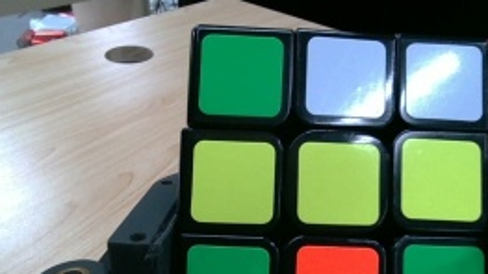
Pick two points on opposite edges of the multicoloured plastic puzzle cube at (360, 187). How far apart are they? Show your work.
True span ≈ 6.2 cm
Edges: (180, 179), (486, 193)
Span in the image = √((486 − 180)² + (193 − 179)²) = 306 px
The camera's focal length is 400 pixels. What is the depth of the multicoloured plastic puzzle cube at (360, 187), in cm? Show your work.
Depth = focal length × true span / span in the image = 400 × 6.2 / 306 = 8.1 cm
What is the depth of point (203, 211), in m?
0.08
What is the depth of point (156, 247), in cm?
7.3
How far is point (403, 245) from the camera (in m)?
0.08
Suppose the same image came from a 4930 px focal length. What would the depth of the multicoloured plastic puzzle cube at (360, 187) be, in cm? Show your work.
Depth = focal length × true span / span in the image = 4930 × 6.2 / 306 = 99.9 cm
